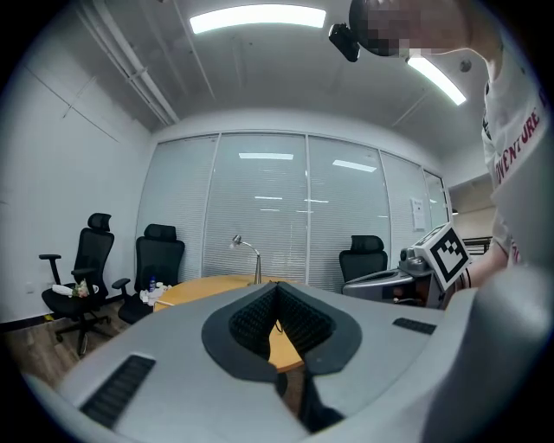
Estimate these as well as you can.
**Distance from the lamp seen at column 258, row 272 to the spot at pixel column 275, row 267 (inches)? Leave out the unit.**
16.1

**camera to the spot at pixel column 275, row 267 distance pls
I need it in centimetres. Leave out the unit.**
123.7

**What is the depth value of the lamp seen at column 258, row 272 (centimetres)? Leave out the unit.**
85.9

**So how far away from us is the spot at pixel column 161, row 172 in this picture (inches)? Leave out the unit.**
53.5

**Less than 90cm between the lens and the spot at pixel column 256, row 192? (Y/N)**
N

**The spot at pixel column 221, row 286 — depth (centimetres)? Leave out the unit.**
82.7

